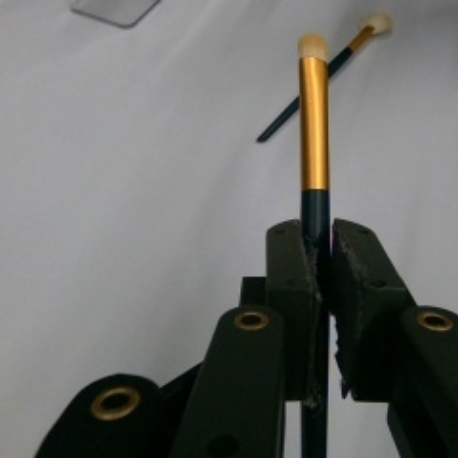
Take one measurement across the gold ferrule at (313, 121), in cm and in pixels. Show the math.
Actual size ≈ 2.9 cm
Edges: (313, 58), (313, 187)
Apparent size = 187 - 58 = 129 px
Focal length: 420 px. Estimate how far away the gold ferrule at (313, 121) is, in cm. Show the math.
Distance from the camera = focal length · actual size / apparent size = 420 · 2.9 / 129 = 9.4 cm
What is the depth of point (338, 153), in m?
0.26
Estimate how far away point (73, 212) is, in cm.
23.5
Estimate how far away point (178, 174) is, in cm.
25.1
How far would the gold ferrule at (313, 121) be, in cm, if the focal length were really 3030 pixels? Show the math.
Distance from the camera = focal length · actual size / apparent size = 3030 · 2.9 / 129 = 68.1 cm
